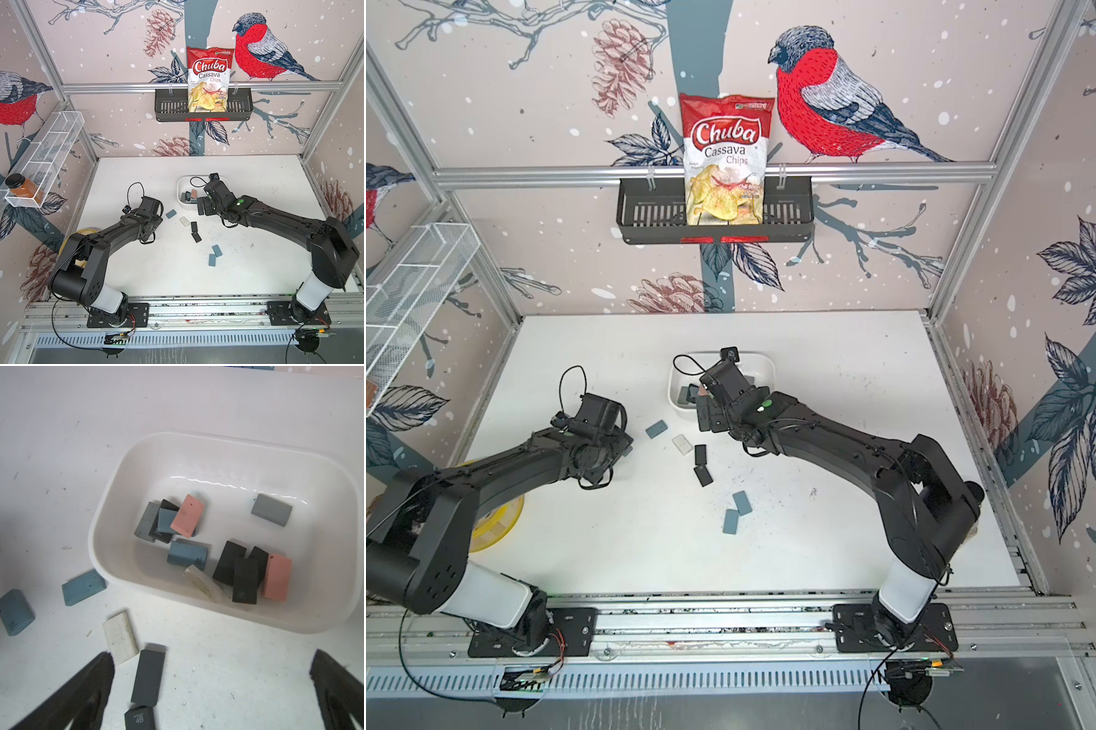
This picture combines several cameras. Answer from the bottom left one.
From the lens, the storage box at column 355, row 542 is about 0.16 meters away.
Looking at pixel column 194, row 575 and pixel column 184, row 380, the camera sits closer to pixel column 194, row 575.
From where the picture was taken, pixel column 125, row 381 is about 0.37 meters away.
